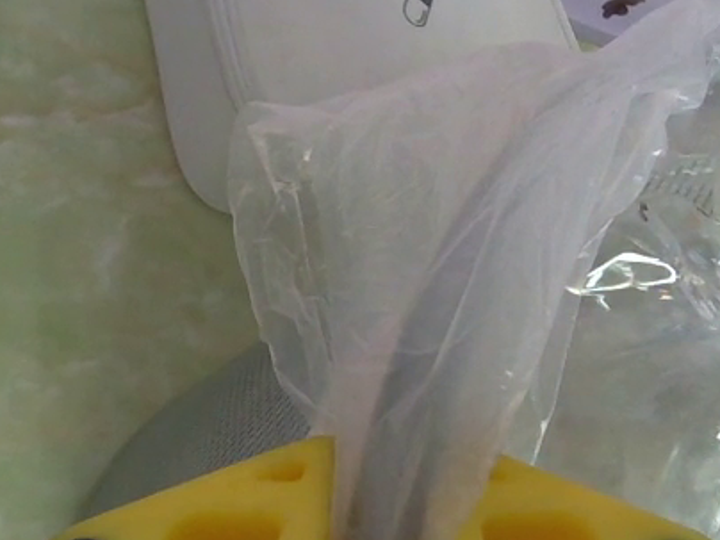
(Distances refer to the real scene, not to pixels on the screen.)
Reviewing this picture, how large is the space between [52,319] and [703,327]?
0.895ft

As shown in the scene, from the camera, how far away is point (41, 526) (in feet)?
0.999

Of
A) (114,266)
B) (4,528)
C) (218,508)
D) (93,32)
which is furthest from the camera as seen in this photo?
(93,32)

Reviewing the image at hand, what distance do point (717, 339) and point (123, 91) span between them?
31.5 centimetres

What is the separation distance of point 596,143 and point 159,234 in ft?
1.005

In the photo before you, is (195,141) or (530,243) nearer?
(530,243)

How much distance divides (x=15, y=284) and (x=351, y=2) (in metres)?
0.216

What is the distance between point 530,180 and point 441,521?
4.2 cm

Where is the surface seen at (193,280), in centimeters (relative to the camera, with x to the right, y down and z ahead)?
(-8.7, 0.5, 36.8)

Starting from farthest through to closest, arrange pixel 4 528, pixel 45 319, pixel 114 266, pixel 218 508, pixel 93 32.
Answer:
pixel 93 32 > pixel 114 266 > pixel 45 319 > pixel 4 528 > pixel 218 508

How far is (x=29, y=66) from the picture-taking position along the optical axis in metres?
0.352

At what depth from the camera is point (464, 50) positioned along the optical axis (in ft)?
1.306

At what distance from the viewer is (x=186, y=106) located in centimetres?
35.5

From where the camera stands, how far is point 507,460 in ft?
0.278

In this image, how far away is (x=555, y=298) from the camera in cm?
8.2

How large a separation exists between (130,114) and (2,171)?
0.073 meters

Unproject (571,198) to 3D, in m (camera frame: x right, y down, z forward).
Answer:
(0.026, -0.009, 0.087)

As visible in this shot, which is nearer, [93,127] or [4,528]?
[4,528]

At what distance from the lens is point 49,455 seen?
31.3cm

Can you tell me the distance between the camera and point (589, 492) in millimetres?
77

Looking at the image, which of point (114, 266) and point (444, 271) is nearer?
point (444, 271)

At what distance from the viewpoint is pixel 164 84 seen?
0.378 metres

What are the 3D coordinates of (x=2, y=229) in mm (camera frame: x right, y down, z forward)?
(-166, -19, 326)
